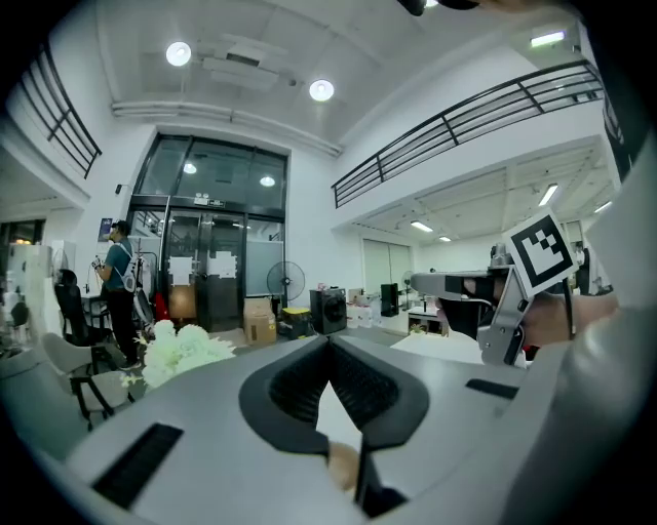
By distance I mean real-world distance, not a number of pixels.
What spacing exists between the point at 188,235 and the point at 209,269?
0.915 m

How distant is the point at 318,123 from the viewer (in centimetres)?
374.4

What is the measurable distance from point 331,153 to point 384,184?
2.769 meters

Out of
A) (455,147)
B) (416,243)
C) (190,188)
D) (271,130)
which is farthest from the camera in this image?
(416,243)

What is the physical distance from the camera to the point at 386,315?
519.7cm

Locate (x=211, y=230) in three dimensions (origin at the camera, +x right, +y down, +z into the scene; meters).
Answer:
(-2.647, -0.698, 3.041)

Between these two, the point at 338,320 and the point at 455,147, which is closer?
the point at 455,147

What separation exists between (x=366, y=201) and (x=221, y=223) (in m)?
3.456

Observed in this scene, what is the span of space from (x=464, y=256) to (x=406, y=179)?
238.76 inches

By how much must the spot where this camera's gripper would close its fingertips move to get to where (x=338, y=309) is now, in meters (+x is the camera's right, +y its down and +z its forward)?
(0.220, 1.038, 3.285)

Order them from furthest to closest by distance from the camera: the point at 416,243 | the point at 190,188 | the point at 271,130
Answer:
1. the point at 416,243
2. the point at 271,130
3. the point at 190,188

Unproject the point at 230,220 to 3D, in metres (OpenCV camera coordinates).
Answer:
(-2.316, -0.947, 3.288)

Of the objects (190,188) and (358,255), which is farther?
(358,255)

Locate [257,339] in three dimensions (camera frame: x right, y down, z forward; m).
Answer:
(-1.286, 1.443, 2.505)

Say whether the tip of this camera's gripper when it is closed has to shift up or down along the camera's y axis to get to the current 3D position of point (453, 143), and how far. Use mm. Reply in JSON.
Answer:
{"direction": "up", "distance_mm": 2151}

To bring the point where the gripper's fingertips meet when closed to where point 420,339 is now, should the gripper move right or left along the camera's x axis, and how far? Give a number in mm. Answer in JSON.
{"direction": "right", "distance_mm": 515}

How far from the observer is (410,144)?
8.687ft

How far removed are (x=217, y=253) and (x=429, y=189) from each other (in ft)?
14.744

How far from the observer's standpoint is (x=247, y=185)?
3.638 metres

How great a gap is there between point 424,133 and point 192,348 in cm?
407.2

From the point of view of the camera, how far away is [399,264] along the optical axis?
22.264 feet

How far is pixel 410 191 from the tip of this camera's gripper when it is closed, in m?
3.194

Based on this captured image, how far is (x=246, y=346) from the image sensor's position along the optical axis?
2.386 metres

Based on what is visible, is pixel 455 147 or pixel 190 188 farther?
pixel 190 188

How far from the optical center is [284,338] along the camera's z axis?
2.856 metres

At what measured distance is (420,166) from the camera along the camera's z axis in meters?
2.366

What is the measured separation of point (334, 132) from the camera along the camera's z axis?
161.02 inches
